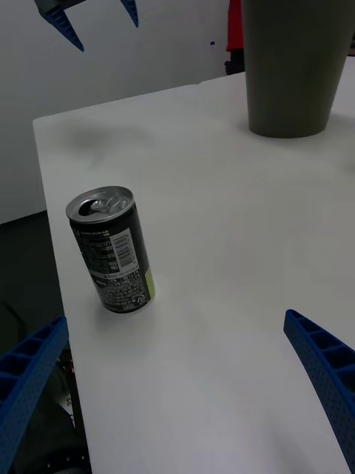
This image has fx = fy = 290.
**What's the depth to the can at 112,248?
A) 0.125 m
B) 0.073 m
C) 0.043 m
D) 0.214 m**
D

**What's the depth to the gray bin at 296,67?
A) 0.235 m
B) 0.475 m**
B

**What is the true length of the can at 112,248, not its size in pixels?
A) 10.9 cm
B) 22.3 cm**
A

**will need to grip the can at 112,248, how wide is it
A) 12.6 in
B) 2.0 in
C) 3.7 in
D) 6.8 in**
B

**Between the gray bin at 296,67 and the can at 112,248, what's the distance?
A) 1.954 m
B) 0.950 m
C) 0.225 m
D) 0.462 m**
D

